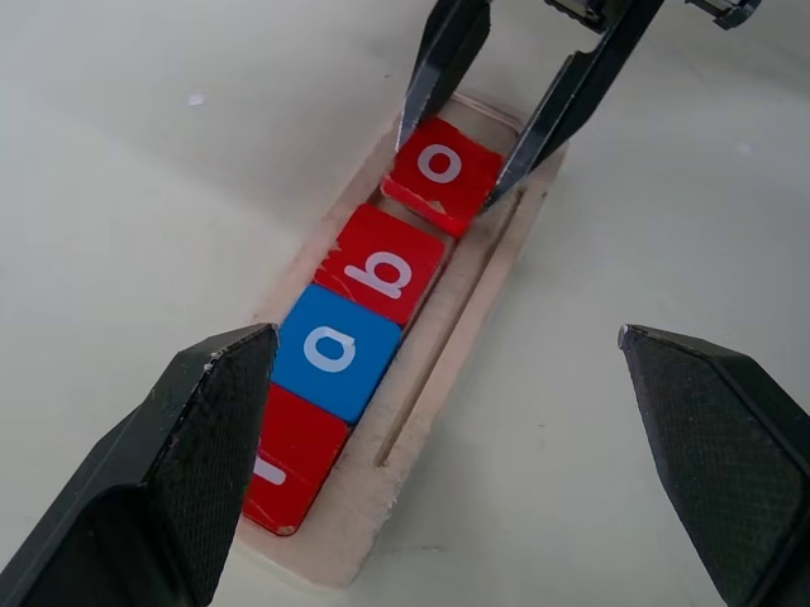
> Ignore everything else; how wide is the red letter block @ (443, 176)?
3.1 cm
